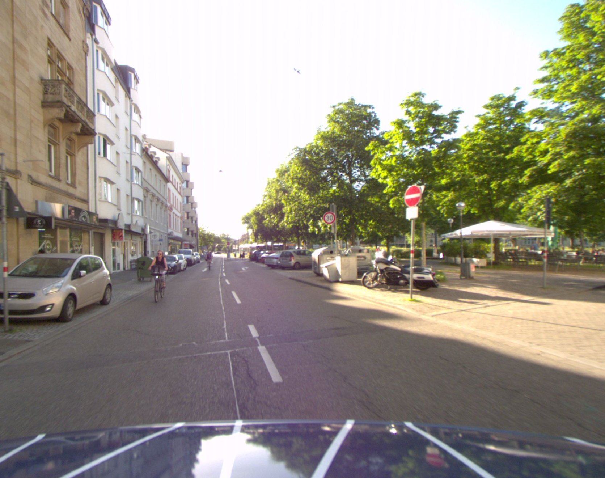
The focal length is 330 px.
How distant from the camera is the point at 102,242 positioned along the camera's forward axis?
20886 millimetres

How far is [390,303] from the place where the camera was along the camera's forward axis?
31.6ft

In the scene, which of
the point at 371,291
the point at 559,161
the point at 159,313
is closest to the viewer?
the point at 159,313

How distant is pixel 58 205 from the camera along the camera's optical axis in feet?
45.9

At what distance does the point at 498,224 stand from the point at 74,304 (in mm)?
22977

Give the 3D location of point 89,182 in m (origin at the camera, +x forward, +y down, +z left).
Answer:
(17.56, -3.39, 12.65)

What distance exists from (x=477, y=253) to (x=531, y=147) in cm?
644

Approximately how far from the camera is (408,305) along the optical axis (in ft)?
31.0

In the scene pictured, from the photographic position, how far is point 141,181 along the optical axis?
2946 cm

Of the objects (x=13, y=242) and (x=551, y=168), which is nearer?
(x=13, y=242)

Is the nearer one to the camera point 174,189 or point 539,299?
point 539,299

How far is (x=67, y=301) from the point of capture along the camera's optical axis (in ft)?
22.6

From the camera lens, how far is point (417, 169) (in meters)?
14.9

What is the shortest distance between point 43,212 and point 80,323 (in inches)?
326

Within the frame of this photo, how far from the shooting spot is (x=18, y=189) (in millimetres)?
10814

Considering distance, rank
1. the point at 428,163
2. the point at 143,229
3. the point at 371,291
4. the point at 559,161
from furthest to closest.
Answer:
the point at 143,229 → the point at 559,161 → the point at 428,163 → the point at 371,291

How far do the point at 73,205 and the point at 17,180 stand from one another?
505 centimetres

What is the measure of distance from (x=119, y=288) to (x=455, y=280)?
1440 centimetres

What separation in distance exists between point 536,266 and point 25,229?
26759 millimetres

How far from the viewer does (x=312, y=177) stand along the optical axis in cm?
2250

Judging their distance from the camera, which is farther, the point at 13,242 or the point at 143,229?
the point at 143,229

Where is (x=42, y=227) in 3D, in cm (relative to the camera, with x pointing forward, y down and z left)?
(1112, -50, 1012)

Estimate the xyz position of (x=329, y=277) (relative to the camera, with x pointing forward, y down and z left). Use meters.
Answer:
(15.04, 1.72, -1.01)
